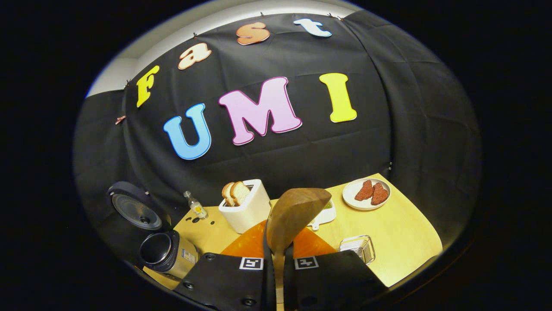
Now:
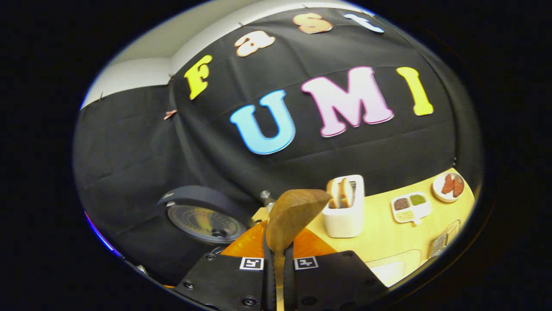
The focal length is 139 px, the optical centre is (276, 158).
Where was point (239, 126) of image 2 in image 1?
[170, 134]
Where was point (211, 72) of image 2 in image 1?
[155, 82]
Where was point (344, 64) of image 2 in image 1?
[262, 76]
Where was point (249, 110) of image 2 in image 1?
[177, 121]
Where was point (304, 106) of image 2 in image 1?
[220, 118]
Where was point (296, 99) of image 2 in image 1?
[214, 111]
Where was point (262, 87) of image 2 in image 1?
[189, 100]
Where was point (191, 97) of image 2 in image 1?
[137, 105]
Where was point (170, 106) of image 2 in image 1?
[121, 111]
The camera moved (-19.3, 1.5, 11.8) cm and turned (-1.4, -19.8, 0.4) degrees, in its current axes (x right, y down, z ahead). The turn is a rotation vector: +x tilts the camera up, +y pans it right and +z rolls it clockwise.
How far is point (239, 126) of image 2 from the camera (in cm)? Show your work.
In image 1: (170, 134)
Lens distortion: too large to triangulate
Depth: about 68.8 cm
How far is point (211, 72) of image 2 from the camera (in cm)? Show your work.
In image 1: (155, 82)
Lens distortion: too large to triangulate
Depth: about 62.0 cm
